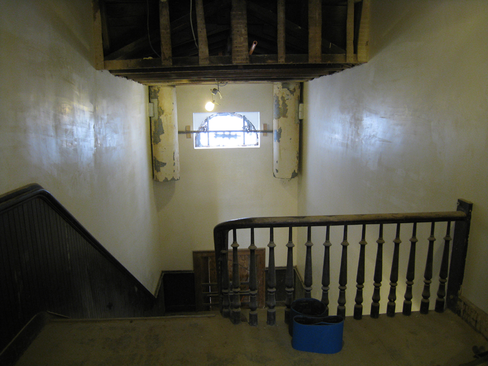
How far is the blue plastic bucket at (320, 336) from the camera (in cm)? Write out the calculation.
Opposite edges: (292, 334), (343, 334)
Physical span ≈ 25.0 cm
Span in the image = 343 - 292 = 51 px
Focal length ≈ 330 px
Distance = focal length · physical span / span in the image = 330 · 25.0 / 51 = 161.8 cm
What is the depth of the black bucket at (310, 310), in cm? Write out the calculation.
Opposite edges: (288, 331), (327, 309)
Physical span ≈ 24.1 cm
Span in the image = √((327 - 288)² + (331 - 309)²) = 45 px
Distance = focal length · physical span / span in the image = 330 · 24.1 / 45 = 176.7 cm
